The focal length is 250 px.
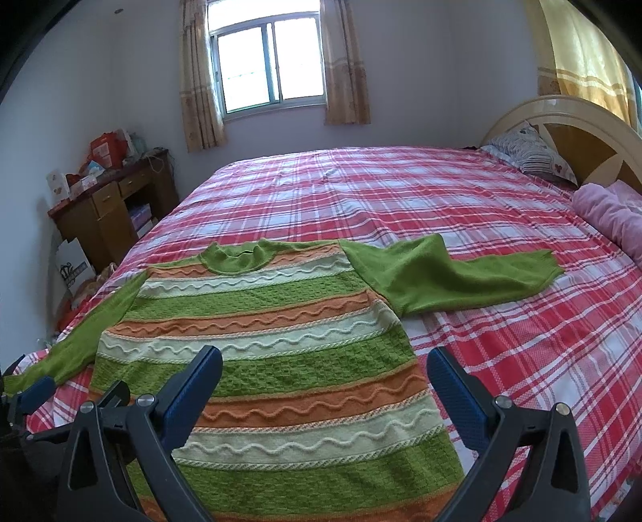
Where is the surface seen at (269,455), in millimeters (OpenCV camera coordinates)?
(-45, 150, 163)

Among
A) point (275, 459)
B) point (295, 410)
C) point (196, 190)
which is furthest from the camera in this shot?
point (196, 190)

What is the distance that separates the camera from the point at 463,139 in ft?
5.94

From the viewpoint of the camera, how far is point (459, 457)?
0.15 metres

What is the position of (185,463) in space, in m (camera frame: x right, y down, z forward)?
(-0.127, 0.171, 0.150)

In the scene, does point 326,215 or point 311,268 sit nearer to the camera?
point 311,268

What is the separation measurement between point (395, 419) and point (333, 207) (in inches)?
18.21

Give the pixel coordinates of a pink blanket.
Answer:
(614, 217)

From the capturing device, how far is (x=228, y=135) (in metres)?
1.81

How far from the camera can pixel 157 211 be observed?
1778 mm

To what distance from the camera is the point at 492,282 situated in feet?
0.92

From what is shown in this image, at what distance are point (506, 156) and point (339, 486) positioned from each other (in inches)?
60.78

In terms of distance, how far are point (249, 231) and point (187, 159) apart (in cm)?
203.4

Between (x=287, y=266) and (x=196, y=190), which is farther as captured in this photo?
(x=196, y=190)

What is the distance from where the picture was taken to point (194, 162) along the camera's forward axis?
189.2cm

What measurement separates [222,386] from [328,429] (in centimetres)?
11.3

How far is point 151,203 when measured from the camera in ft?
5.65

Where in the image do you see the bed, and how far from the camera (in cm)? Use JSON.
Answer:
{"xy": [401, 193], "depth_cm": 60.0}

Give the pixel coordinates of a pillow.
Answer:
[529, 155]

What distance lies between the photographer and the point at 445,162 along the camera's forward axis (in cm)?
90.3

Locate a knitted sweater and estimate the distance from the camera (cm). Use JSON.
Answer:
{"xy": [273, 345], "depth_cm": 25.7}
